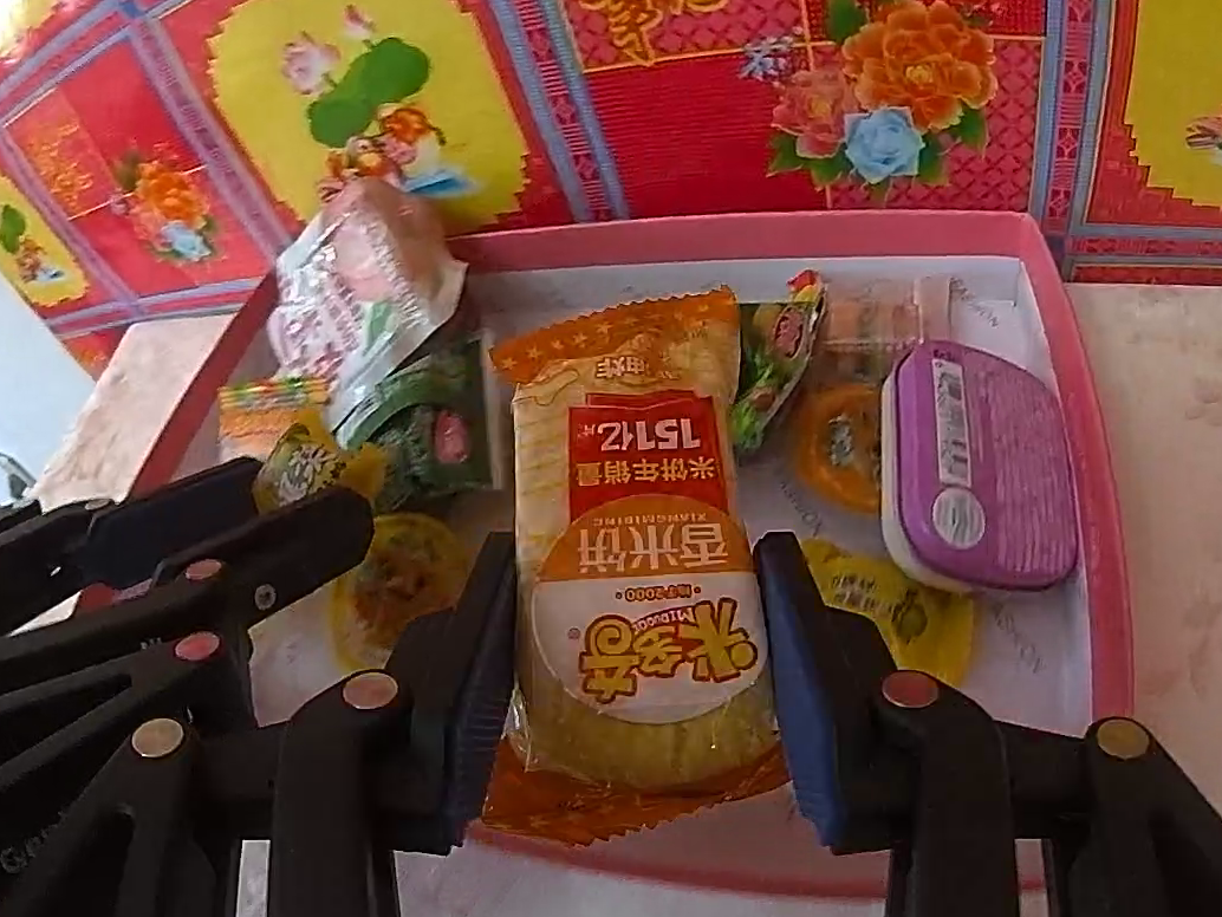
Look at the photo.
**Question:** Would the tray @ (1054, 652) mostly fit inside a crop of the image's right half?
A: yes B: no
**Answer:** A

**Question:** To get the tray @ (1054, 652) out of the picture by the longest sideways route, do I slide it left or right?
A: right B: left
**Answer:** B

